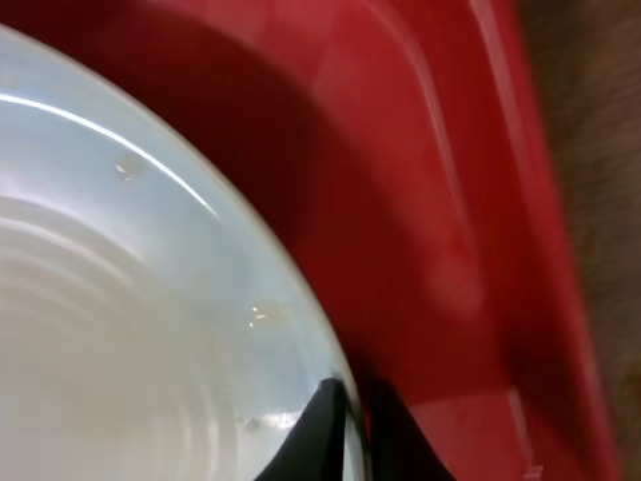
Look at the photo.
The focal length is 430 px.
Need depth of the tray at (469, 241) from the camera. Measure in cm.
About 8.6 centimetres from the camera.

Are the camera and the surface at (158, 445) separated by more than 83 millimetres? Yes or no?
yes

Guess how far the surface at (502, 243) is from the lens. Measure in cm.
Its depth is about 8.4 centimetres.

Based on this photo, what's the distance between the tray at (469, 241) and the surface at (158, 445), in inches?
It comes to 3.8 inches.

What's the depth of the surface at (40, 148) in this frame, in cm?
Its depth is about 10.4 centimetres.

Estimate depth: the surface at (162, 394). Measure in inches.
The surface at (162, 394) sits about 4.5 inches away.

